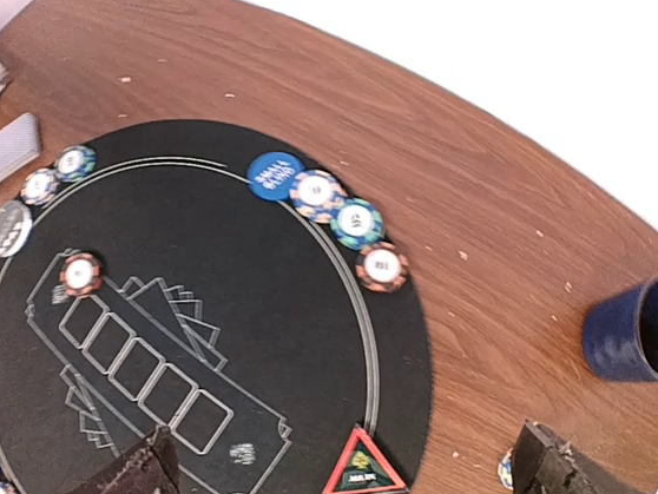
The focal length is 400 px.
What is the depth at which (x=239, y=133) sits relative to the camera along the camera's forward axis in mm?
371

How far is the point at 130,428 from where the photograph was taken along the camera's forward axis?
283 mm

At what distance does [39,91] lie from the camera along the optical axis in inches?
15.58

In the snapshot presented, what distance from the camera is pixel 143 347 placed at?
0.306 metres

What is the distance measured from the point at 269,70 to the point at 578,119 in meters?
0.334

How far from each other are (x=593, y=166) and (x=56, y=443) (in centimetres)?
61.7

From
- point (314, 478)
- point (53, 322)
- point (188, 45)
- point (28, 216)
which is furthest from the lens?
point (188, 45)

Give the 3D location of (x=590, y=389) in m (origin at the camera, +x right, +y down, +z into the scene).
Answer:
(0.241, 0.134, 0.300)

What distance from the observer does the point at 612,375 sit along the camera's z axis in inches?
10.85

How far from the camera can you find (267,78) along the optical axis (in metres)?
0.396

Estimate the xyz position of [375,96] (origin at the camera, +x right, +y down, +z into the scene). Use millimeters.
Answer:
(47, -156, 391)

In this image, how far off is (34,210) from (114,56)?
0.702ft

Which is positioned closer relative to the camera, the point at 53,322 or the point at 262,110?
the point at 53,322

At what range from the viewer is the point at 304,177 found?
1.133 ft

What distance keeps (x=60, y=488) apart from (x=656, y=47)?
644mm

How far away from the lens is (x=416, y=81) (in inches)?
15.76

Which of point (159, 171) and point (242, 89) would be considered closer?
point (159, 171)

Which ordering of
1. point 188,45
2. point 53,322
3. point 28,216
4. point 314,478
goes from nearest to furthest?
point 314,478
point 53,322
point 28,216
point 188,45

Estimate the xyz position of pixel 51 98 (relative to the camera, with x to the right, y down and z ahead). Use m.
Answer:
(-0.346, -0.182, 0.391)

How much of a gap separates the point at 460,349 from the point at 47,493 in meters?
0.398

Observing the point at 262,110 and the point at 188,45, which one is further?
the point at 188,45

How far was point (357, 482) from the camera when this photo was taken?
274mm

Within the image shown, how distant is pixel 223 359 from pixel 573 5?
16.47 inches
